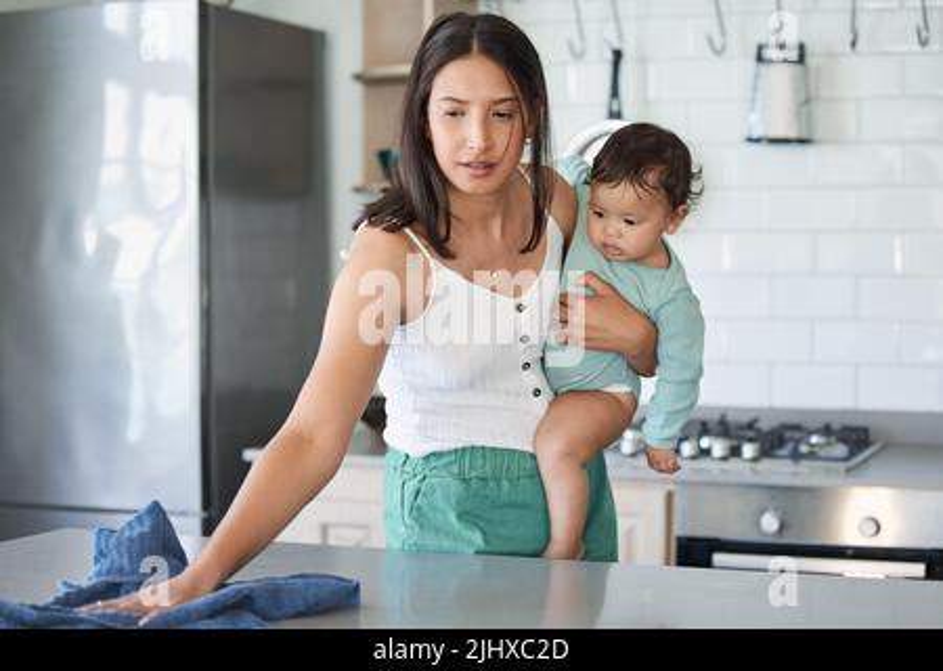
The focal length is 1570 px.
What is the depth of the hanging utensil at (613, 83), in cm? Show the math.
Edges: (615, 47), (614, 119)
True size ~ 18.8 cm
Size in the image = sqrt((615 - 614)**2 + (119 - 47)**2) = 72 px
Depth = focal length * true size / size in the image = 1570 * 18.8 / 72 = 409.9 cm
